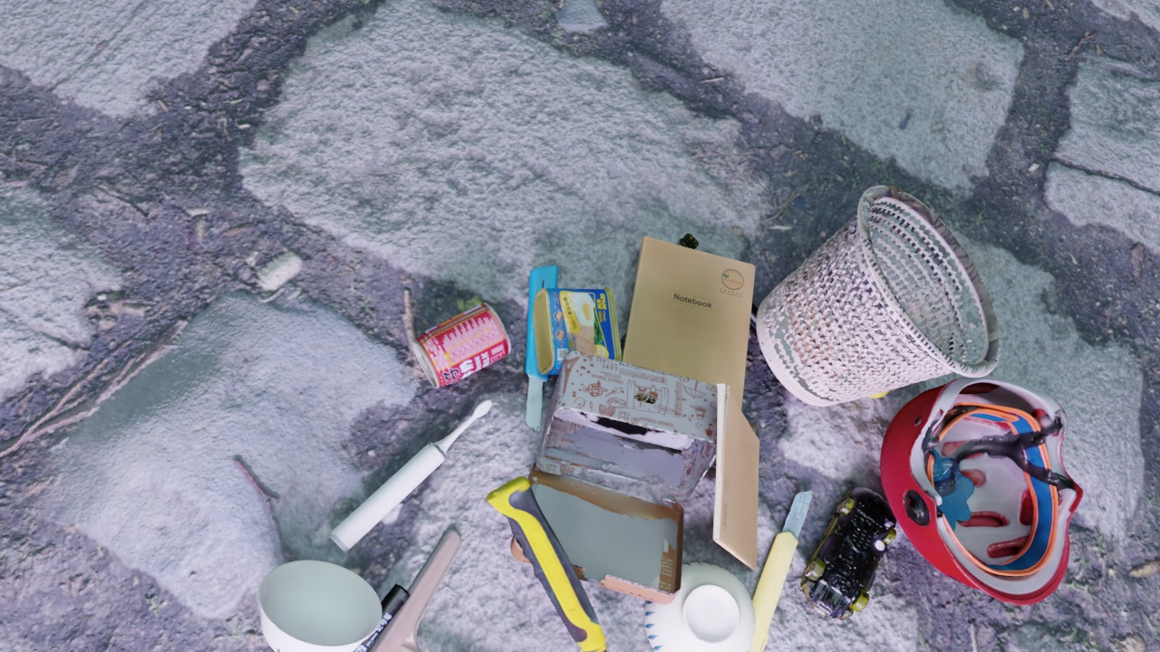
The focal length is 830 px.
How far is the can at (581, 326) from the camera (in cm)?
95.3
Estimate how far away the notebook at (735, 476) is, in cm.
86.1
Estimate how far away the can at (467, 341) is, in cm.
93.0
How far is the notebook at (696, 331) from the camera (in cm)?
98.2
